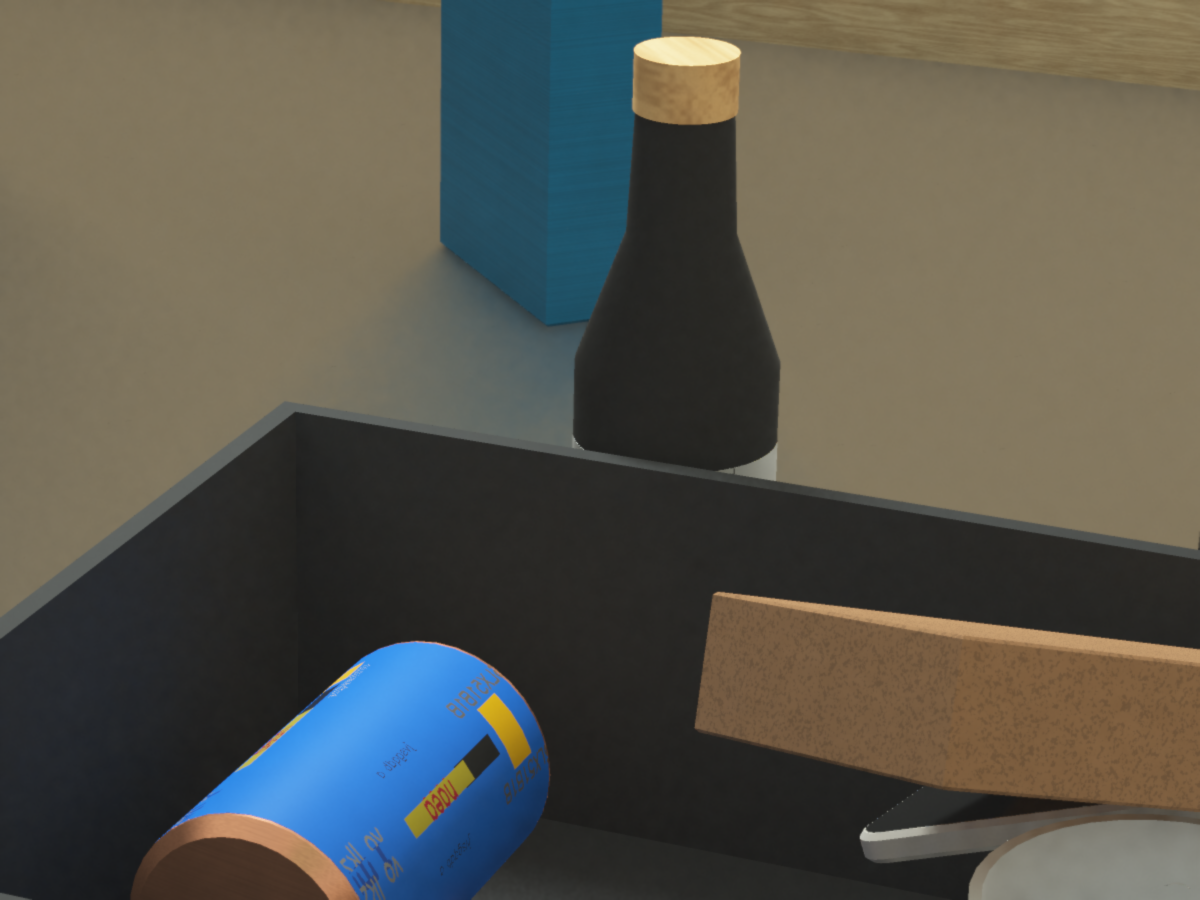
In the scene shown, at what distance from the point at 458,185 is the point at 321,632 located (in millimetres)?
2613

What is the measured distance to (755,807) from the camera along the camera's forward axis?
1.055 metres

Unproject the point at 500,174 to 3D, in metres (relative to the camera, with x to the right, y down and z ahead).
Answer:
(-0.098, -0.270, 3.576)

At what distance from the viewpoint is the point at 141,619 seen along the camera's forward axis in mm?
990

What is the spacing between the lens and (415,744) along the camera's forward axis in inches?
36.38

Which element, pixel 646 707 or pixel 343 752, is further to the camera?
pixel 646 707

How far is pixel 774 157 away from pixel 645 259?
9.979ft

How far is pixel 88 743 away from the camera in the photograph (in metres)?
0.972

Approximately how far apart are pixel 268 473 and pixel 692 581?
0.127 metres

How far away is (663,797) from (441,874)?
0.548 feet

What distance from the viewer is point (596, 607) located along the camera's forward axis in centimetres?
105.2

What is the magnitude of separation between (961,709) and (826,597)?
225 millimetres

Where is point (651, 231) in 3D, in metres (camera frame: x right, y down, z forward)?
(0.015, -0.062, 1.032)

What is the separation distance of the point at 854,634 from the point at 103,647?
236 millimetres

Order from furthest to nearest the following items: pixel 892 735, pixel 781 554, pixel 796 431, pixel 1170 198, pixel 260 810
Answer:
pixel 1170 198
pixel 796 431
pixel 781 554
pixel 260 810
pixel 892 735

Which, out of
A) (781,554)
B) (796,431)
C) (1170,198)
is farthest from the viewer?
(1170,198)

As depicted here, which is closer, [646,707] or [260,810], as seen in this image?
[260,810]

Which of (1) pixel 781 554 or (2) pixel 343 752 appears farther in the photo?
(1) pixel 781 554

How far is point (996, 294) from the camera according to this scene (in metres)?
3.646

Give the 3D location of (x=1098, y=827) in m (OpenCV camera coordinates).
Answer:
(0.118, 0.089, 0.864)

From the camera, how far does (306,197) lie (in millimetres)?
3889

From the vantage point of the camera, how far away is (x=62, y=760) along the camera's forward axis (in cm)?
95.9

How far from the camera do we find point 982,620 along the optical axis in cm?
100.8
